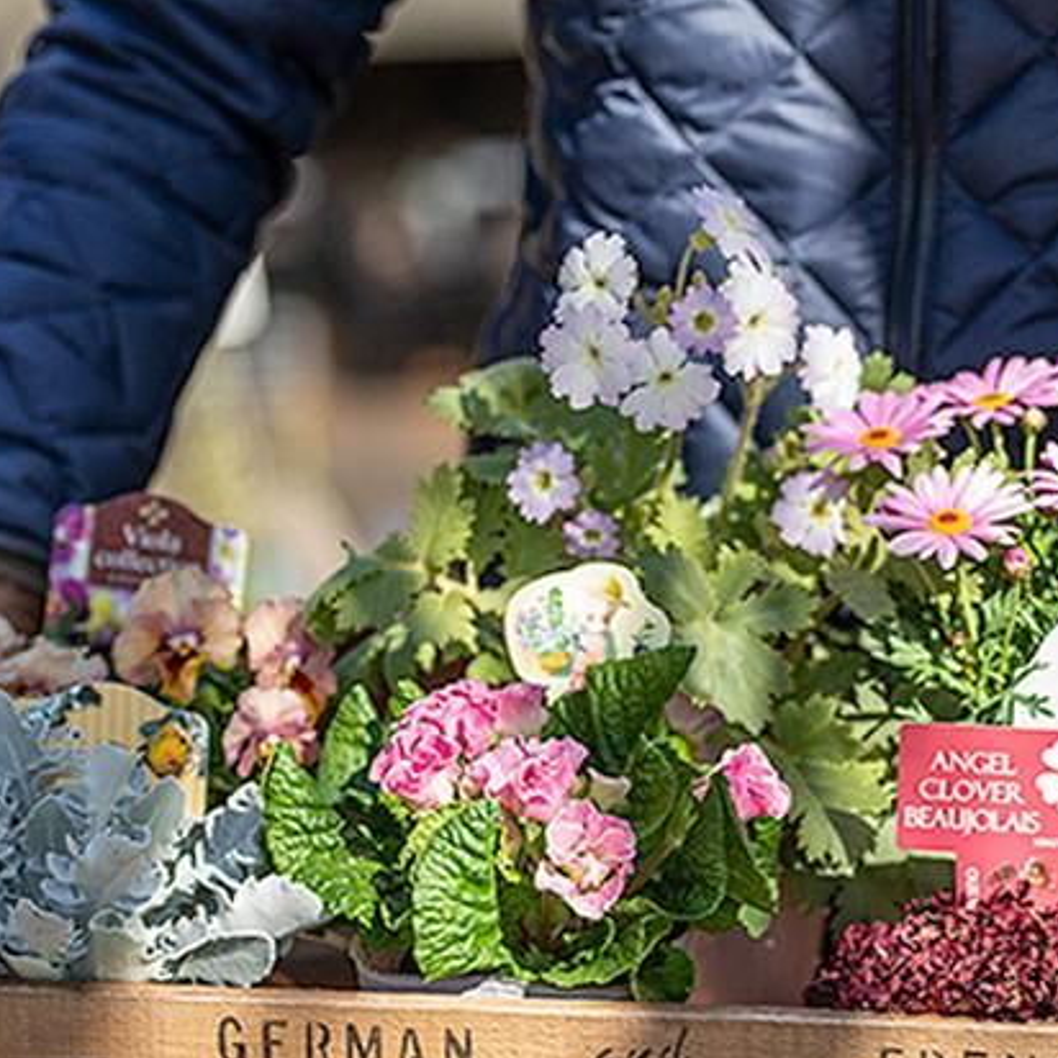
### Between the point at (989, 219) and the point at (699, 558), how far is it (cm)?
Looks like 14.1 centimeters.

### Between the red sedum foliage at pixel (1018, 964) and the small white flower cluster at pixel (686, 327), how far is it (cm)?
Looks like 22.6 centimeters.

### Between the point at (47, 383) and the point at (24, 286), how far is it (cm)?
Looks like 3.4 centimeters.

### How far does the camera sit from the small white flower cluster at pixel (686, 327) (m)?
Somewhere near 1.383 meters.

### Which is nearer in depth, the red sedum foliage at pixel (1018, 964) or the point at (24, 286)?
Closer: the red sedum foliage at pixel (1018, 964)

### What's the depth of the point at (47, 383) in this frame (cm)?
Roughly 152.6 centimeters from the viewpoint.

